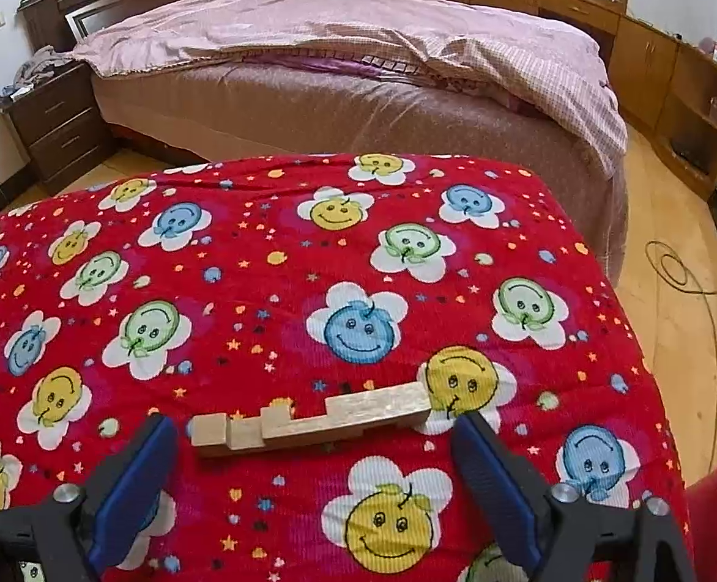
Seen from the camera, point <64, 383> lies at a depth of 11.9 cm.
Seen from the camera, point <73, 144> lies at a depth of 122.5 cm.
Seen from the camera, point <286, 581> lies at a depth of 8.2 cm.
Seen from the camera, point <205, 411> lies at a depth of 11.8 cm.
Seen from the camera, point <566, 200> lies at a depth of 57.2 cm.
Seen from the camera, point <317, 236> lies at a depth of 18.0 cm.
